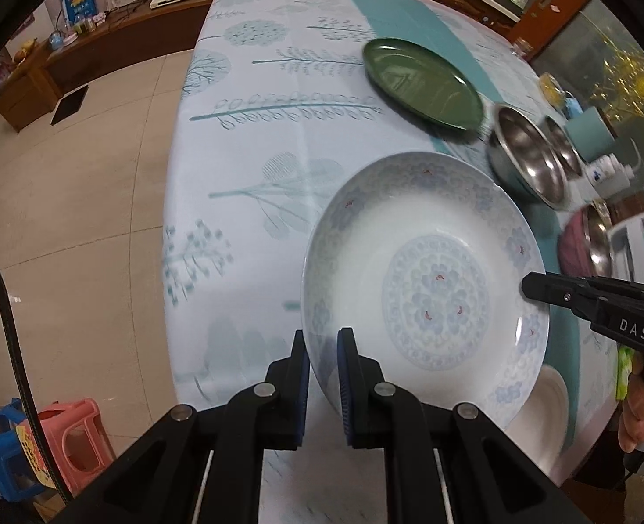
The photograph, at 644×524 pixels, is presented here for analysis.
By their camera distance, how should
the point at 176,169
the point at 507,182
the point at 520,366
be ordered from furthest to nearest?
the point at 507,182, the point at 176,169, the point at 520,366

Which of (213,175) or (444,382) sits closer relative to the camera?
(444,382)

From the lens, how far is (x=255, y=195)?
0.197m

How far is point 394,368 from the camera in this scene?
0.131m

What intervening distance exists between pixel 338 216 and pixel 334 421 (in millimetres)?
142

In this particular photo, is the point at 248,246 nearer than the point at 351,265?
No

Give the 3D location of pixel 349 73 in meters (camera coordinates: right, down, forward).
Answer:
(0.031, -0.215, 0.252)

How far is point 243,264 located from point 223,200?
52 millimetres

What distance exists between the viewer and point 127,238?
80.5 cm

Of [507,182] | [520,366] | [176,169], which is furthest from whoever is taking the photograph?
[507,182]

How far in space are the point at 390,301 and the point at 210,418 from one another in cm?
10.5

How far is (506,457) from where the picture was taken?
0.142 feet

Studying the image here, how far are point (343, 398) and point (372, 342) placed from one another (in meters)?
0.050

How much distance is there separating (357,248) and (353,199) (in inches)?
0.98

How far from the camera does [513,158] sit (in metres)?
0.204

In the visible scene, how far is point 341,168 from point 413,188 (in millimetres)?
86

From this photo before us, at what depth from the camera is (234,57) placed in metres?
0.231

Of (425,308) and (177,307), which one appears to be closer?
(425,308)

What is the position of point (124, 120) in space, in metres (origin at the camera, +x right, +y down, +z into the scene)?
(-0.953, -0.699, 0.911)

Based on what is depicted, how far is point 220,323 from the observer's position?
17.1 cm

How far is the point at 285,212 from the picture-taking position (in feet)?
0.651

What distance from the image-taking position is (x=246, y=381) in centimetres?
16.5

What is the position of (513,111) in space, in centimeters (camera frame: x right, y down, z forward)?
(23.9, -19.1, 23.5)
